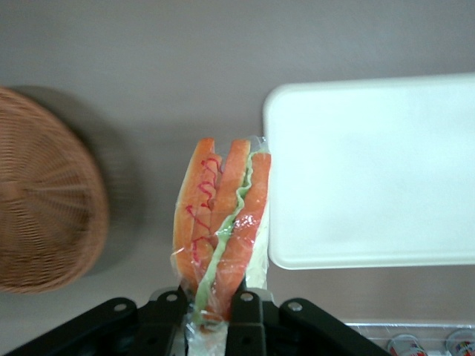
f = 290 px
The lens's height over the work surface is 39 centimeters.
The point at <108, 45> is 0 centimeters above the work surface.
